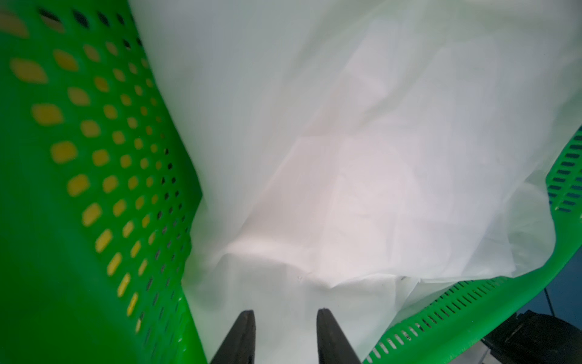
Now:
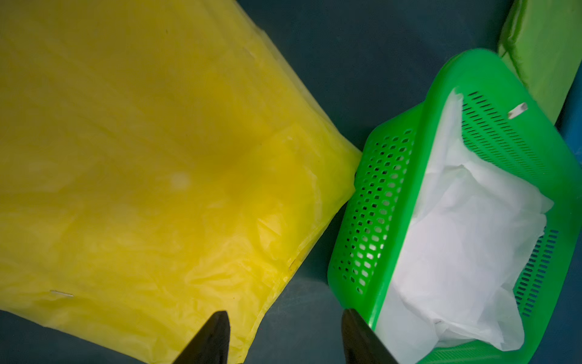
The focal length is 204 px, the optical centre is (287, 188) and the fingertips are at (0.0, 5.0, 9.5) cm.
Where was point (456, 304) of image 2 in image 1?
[431, 260]
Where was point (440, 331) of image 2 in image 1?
[404, 294]
